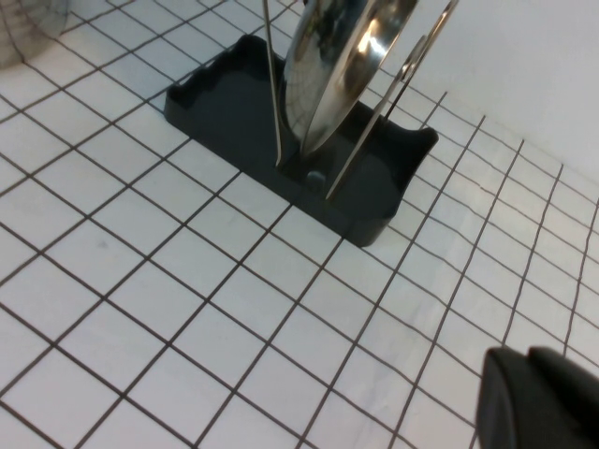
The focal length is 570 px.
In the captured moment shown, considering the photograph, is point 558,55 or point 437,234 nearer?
point 437,234

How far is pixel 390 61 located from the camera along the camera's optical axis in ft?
2.023

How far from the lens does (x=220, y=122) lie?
0.482 m

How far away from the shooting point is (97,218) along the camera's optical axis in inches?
14.95

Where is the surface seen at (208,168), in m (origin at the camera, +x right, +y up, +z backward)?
(-0.070, 0.053, -0.440)

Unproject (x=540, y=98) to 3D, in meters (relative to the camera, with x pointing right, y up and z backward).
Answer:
(0.245, 0.140, -0.579)

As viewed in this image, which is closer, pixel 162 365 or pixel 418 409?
pixel 162 365

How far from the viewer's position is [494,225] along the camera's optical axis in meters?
0.514

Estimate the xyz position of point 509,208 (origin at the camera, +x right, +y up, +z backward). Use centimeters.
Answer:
(19.9, 2.7, -53.7)

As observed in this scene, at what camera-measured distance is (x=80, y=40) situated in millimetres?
476

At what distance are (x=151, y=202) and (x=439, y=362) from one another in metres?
0.233

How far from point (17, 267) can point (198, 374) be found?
0.411ft

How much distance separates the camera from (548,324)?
462mm

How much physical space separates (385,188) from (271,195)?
0.366 feet

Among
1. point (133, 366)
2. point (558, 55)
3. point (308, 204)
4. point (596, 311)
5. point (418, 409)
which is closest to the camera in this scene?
point (133, 366)

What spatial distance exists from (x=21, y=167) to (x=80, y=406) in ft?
0.561

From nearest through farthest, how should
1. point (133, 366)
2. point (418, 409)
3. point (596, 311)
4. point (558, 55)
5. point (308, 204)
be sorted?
point (133, 366), point (418, 409), point (308, 204), point (596, 311), point (558, 55)

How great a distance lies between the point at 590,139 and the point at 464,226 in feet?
0.636

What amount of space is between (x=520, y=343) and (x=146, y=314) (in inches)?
11.08

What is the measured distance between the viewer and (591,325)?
477 millimetres

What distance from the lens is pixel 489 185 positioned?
547 mm

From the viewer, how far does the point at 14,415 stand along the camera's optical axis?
294 millimetres
